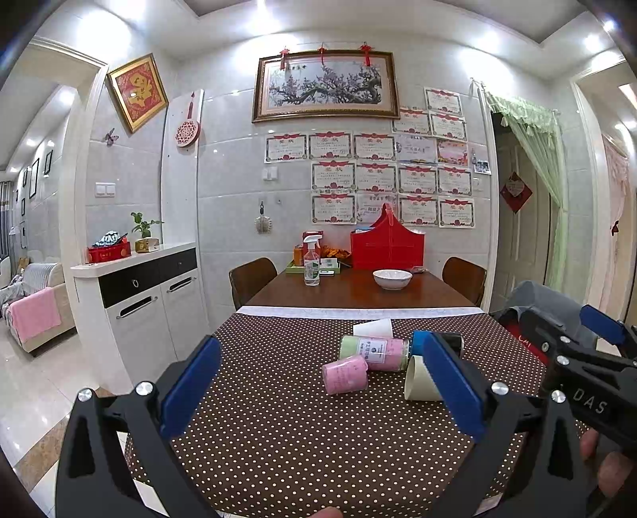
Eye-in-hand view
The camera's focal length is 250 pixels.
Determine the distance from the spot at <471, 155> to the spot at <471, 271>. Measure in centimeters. 86.8 centimeters.
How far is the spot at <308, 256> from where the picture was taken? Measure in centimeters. 107.3 centimeters.
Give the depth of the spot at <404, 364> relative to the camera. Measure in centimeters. 41.9 centimeters.
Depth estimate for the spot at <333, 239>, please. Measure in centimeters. 154.0 centimeters.
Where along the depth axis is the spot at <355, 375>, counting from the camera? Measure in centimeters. 37.6 centimeters.
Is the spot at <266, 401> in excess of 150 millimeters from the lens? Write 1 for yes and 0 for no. 1
